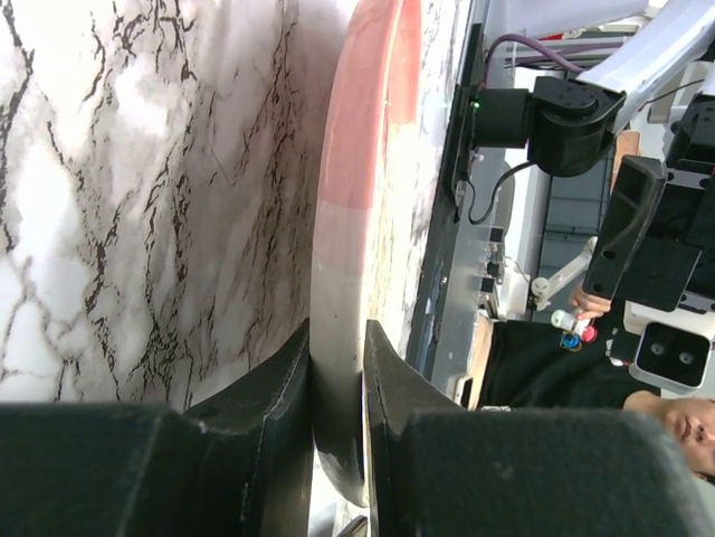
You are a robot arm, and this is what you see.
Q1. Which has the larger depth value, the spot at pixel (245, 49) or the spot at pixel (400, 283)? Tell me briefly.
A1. The spot at pixel (400, 283), I'd say.

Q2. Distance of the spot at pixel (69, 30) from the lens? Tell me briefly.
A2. Maybe 87 millimeters.

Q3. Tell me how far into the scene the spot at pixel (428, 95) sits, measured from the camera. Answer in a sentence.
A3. The depth is 344 millimeters.

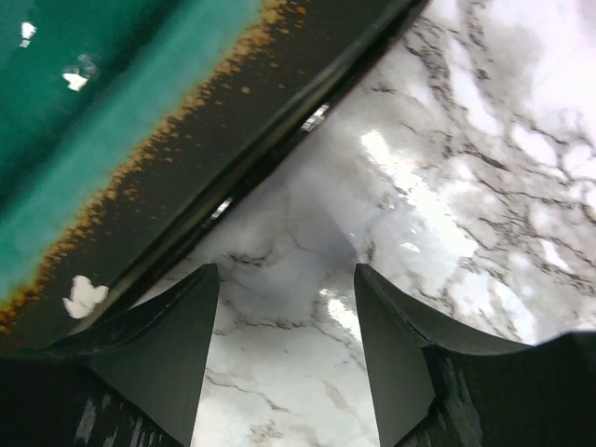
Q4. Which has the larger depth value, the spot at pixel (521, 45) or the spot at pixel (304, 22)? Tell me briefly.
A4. The spot at pixel (521, 45), I'd say.

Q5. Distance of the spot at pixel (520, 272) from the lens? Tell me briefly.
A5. Maybe 156 millimeters.

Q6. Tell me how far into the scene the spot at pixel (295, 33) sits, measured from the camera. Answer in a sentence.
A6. The depth is 94 millimeters.

